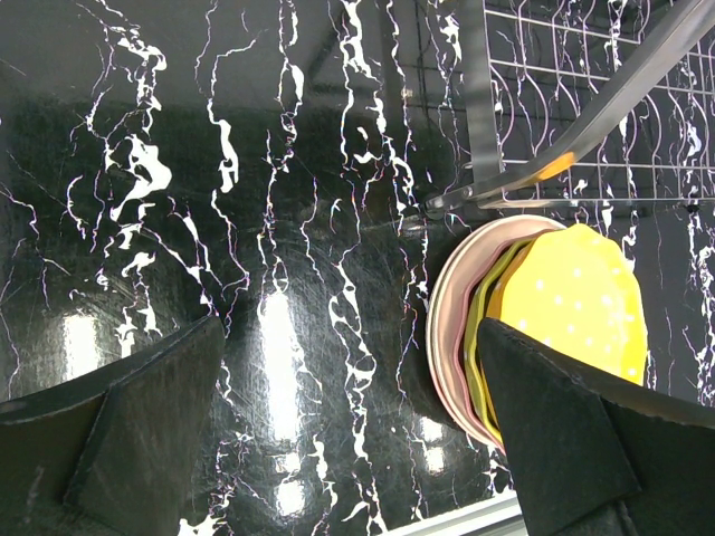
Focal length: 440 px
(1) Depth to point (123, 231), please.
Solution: approximately 28.4 centimeters
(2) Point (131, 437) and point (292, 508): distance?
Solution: approximately 27.3 centimeters
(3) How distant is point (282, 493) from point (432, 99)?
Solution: approximately 34.3 centimeters
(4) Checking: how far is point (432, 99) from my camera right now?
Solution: approximately 38.2 centimeters
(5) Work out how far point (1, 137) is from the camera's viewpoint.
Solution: approximately 26.1 centimeters
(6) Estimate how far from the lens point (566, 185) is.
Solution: approximately 44.0 centimeters
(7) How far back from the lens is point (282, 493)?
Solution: approximately 31.7 centimeters
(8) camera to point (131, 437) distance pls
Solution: approximately 8.7 centimeters
